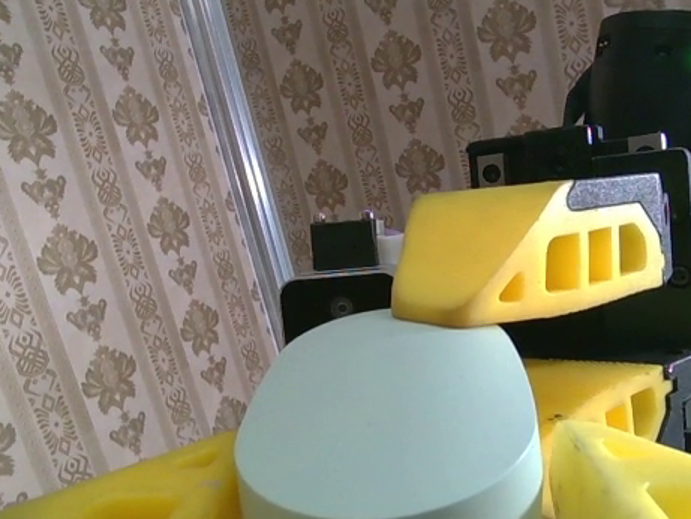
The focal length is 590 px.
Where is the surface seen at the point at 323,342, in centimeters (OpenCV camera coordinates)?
(-0.3, 1.3, 9.0)

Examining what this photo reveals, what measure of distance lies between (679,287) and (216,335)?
708mm

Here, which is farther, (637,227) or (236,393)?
(236,393)

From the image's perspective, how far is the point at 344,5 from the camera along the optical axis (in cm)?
72.6

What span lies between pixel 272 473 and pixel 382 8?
72.0cm

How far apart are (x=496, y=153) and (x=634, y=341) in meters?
0.068

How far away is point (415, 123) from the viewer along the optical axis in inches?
28.62

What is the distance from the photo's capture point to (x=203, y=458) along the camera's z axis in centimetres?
8.1

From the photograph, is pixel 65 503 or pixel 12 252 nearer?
pixel 65 503

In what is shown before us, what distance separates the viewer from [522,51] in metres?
0.644

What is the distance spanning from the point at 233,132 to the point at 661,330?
74.5cm

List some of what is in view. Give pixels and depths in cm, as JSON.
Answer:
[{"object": "case", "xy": [388, 450], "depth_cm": 6.9}]

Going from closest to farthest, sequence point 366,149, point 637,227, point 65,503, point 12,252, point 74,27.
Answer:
point 65,503
point 637,227
point 12,252
point 74,27
point 366,149

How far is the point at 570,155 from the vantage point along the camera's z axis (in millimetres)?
159

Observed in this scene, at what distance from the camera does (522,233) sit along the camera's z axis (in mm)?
99

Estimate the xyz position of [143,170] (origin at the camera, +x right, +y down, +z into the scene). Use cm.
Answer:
(-24.1, -10.7, 72.0)

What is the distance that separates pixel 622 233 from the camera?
0.119 m

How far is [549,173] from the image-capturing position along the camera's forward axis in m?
0.164
